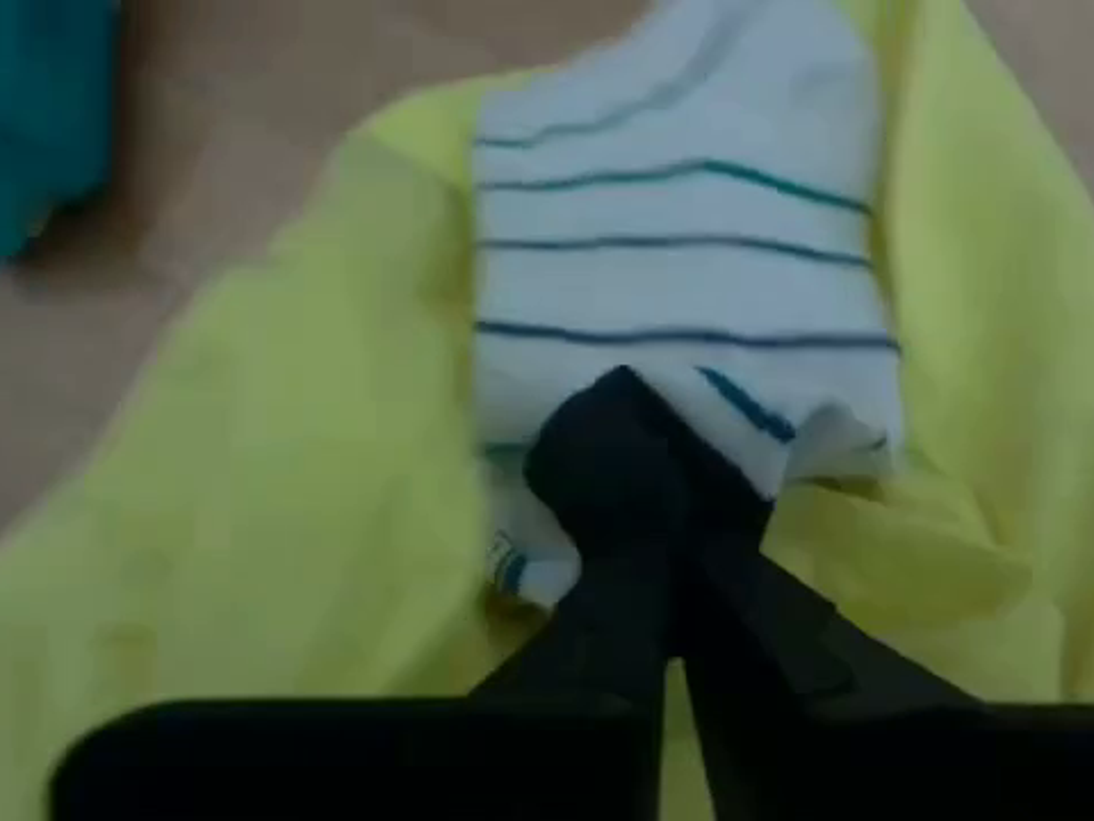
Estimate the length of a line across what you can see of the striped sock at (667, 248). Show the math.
Actual span ≈ 7.5 cm
Opposite edges: (479, 248), (867, 248)
Span in pixels = 867 - 479 = 388 px
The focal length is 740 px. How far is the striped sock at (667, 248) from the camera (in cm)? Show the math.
Distance from the camera = focal length * actual span / span in pixels = 740 * 7.5 / 388 = 14.3 cm
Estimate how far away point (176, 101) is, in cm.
18.8
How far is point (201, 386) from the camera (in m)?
0.138
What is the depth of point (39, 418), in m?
0.175
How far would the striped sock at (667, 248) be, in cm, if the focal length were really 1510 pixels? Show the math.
Distance from the camera = focal length * actual span / span in pixels = 1510 * 7.5 / 388 = 29.2 cm
